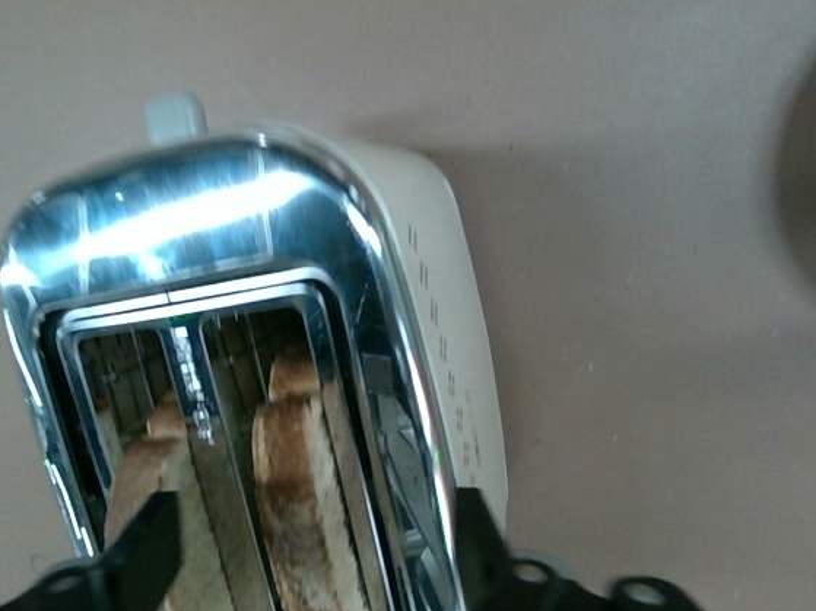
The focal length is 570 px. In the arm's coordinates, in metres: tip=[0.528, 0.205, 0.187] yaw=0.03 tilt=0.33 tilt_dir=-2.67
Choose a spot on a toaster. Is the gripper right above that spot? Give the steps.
Toaster: at (165, 271)
Spot straight below the gripper: (318, 510)
Offset right in the picture ≈ -0.054 m
Offset up in the picture ≈ 0.066 m
Picture right, in the arm's axes = (cos(yaw), sin(yaw)) = (cos(0.03), sin(0.03)) = (1.000, 0.030)
Picture up, in the arm's axes = (-sin(yaw), cos(yaw)) = (-0.030, 1.000)
Move = offset right × picture right + offset up × picture up = -0.054 × (1.000, 0.030) + 0.066 × (-0.030, 1.000) = (-0.056, 0.064) m
Target = tip + move = (0.528, 0.205) + (-0.056, 0.064) = (0.472, 0.269) m
Length of the move = √((-0.056)² + 0.064²) = 0.085 m
Lined up (within 0.02 m)? 0.085 ≥ 0.02, so no
